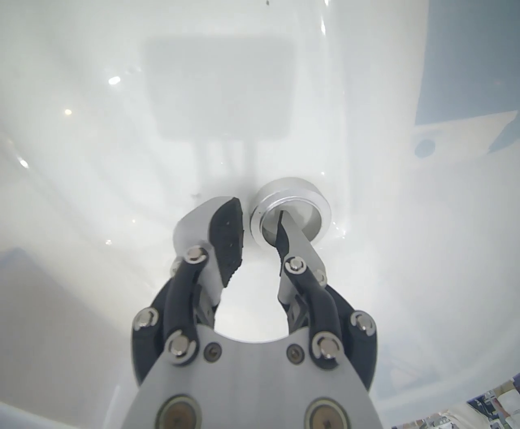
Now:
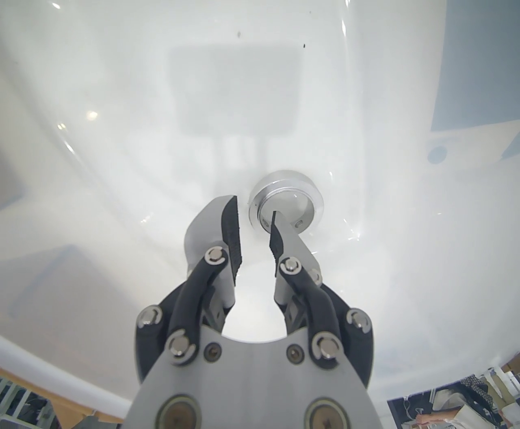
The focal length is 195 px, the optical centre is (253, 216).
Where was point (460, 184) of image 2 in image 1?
[449, 182]
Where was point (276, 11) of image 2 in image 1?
out of view
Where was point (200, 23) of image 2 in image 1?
out of view
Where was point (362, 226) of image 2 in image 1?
[341, 227]
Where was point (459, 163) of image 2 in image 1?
[448, 159]
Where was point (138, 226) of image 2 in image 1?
[87, 227]
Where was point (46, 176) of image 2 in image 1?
out of view
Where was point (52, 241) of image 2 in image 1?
out of view
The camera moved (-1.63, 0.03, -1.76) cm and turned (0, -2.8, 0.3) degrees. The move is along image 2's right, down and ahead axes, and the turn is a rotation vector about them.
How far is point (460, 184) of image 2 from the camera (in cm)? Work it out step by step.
In image 1: (449, 182)
Lens distortion: too large to triangulate
Depth: about 13.3 cm
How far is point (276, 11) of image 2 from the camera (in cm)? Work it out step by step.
In image 1: out of view, so can't triangulate
Depth: about 8.5 cm
